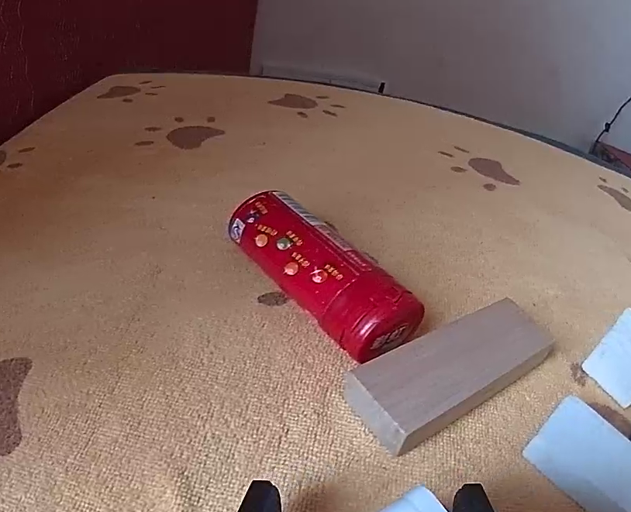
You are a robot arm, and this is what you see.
the spot at (175, 184) observed depth ... 26.5 cm.
straight-line distance the spot at (175, 184) to the spot at (193, 376) ... 14.0 cm.
closest to lens, the spot at (112, 140) or the spot at (100, 56) ... The spot at (112, 140).
farther from lens, the spot at (101, 417) or the spot at (560, 22) ... The spot at (560, 22).
larger camera distance the spot at (193, 376) or the spot at (167, 178) ... The spot at (167, 178).
Euclidean distance the spot at (560, 22) to the spot at (167, 178) ... 155.6 cm.
the spot at (112, 140)–the spot at (100, 56) distance ... 24.4 cm.
